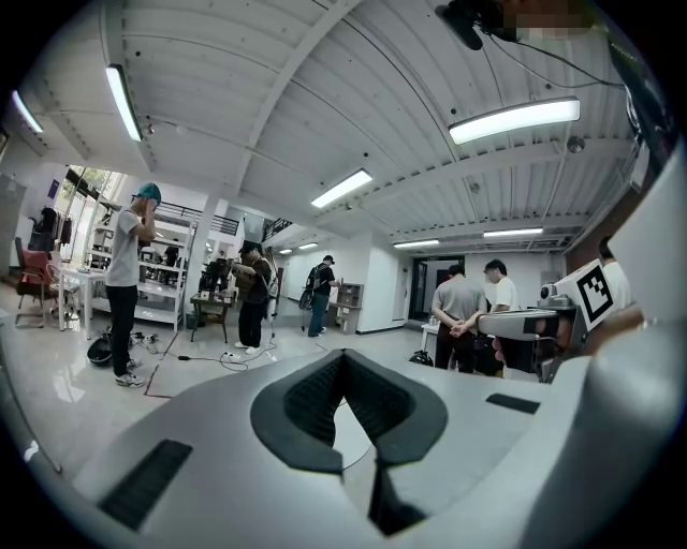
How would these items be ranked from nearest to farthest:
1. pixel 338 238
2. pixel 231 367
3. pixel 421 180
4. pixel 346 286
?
pixel 231 367, pixel 421 180, pixel 346 286, pixel 338 238

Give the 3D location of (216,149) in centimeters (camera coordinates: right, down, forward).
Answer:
(-193.1, -190.1, 176.5)

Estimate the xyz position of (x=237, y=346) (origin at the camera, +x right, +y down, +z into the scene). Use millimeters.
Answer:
(-1556, 1139, 2070)

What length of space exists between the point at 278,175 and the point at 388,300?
4237 millimetres

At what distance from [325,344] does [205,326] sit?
7.790 ft

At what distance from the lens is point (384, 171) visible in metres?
2.122

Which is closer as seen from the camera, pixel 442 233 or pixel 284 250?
pixel 442 233

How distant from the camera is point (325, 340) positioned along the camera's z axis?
10.472 feet

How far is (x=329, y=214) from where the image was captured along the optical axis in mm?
3631

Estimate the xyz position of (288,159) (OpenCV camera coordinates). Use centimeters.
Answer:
(-79.5, -170.5, 208.9)

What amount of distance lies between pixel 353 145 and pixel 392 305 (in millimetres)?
4367

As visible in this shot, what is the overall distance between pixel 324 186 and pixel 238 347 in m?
3.051

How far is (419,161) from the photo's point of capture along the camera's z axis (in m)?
1.783

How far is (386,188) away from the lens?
96.04 inches

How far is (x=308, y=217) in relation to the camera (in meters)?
4.004

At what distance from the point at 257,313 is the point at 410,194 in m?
3.181

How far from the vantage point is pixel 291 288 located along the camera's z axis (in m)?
6.468

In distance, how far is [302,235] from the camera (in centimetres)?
524.6

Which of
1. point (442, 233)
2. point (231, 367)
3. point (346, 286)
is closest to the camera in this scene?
point (231, 367)

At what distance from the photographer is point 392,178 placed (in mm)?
2252

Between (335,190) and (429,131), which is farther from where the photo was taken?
(335,190)

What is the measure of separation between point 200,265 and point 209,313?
0.965 meters

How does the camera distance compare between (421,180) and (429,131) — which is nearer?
(429,131)
